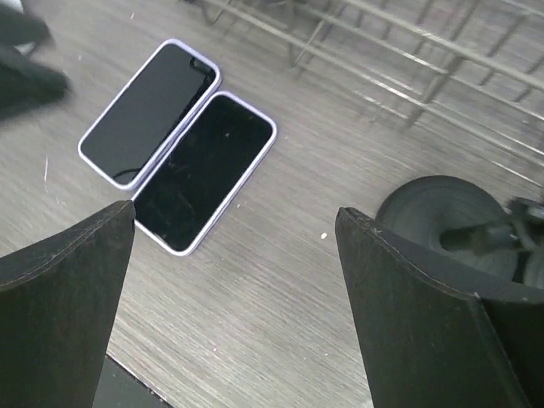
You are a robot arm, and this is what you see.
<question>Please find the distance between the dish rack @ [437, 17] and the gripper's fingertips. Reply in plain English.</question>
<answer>The dish rack @ [437, 17] is located 33.8 cm from the end effector's fingertips.</answer>
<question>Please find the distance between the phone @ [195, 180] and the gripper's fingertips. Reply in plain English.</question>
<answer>The phone @ [195, 180] is located 21.1 cm from the end effector's fingertips.</answer>
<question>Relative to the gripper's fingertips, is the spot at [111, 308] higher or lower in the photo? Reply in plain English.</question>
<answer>In the photo, the spot at [111, 308] appears lower than the gripper's fingertips.</answer>
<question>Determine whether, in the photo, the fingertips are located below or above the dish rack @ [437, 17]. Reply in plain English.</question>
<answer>The fingertips appear below the dish rack @ [437, 17] in the photo.</answer>
